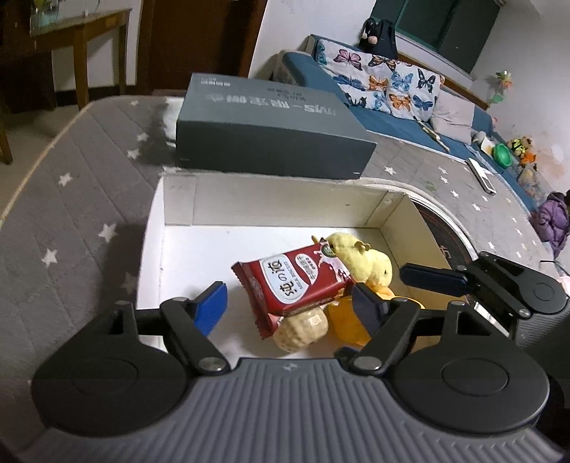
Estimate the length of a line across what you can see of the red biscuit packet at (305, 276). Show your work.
Real span ≈ 7.2 cm
Opposite edges: (249, 301), (340, 261)
Apparent span = √((340 - 249)² + (301 - 261)²) = 99 px
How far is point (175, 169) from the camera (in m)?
0.310
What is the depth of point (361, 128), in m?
0.374
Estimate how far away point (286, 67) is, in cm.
136.7
